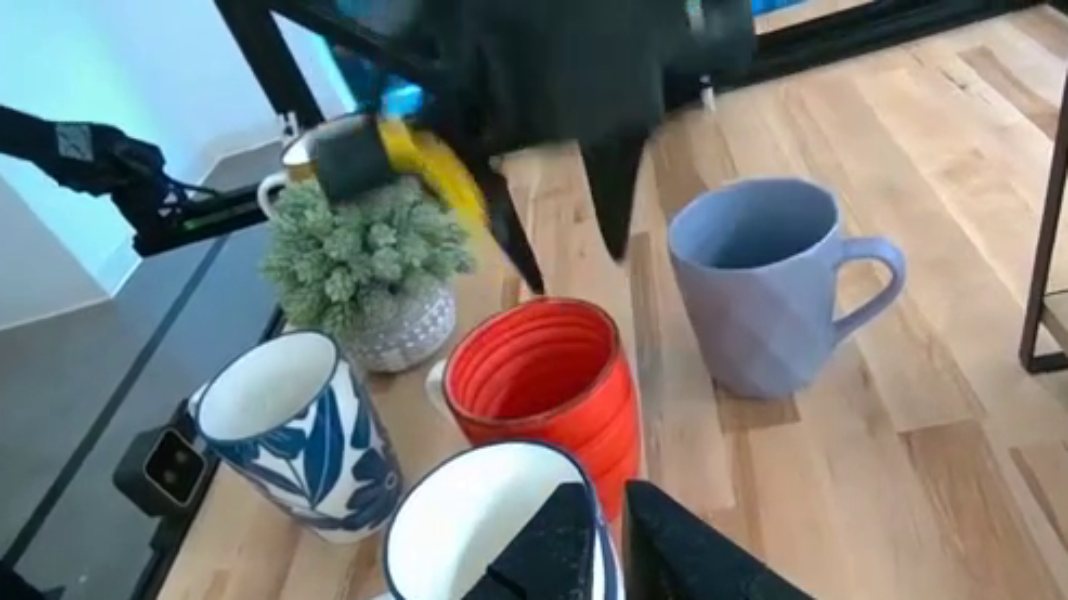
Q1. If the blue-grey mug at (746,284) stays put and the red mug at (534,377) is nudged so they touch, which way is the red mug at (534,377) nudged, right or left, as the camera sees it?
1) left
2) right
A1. 2)

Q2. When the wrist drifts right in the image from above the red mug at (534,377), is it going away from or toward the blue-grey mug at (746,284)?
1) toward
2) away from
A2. 1)

